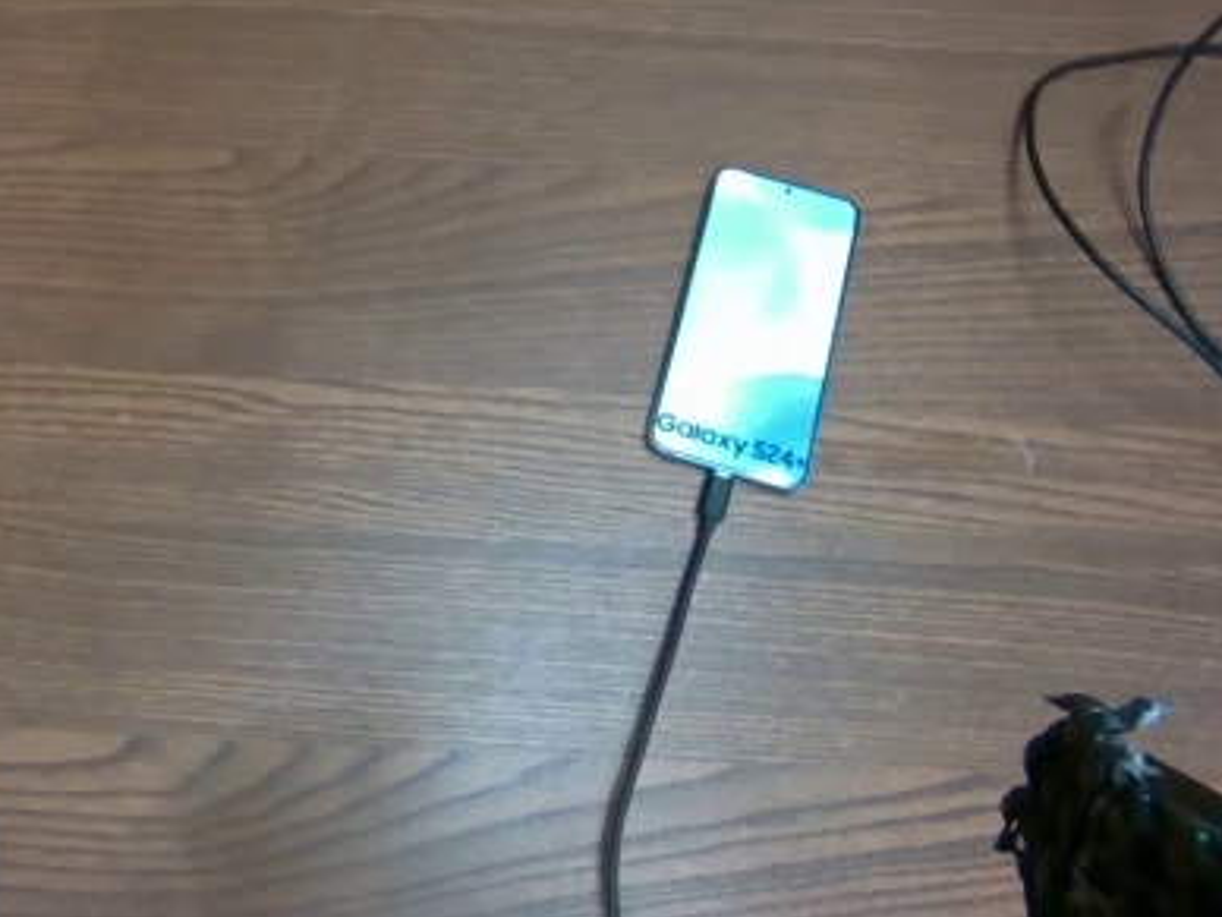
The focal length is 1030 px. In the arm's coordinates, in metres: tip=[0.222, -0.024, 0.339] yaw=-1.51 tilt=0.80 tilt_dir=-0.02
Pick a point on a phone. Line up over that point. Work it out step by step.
Phone: at (744, 376)
Spot straight below the gripper: (401, 785)
Error right in the image ≈ 0.156 m
Error up in the image ≈ 0.183 m
Image right, in the arm's axes = (cos(yaw), sin(yaw)) = (cos(-1.51), sin(-1.51)) = (0.061, -0.998)
Image up, in the arm's axes = (-sin(yaw), cos(yaw)) = (0.998, 0.061)
Move = error right × image right + error up × image up = 0.156 × (0.061, -0.998) + 0.183 × (0.998, 0.061) = (0.192, -0.145) m
Target = tip + move = (0.222, -0.024) + (0.192, -0.145) = (0.414, -0.169) m
Length of the move = √(0.192² + (-0.145)²) = 0.241 m
Lined up before moving (within 0.02 m)? 0.241 ≥ 0.02, so no
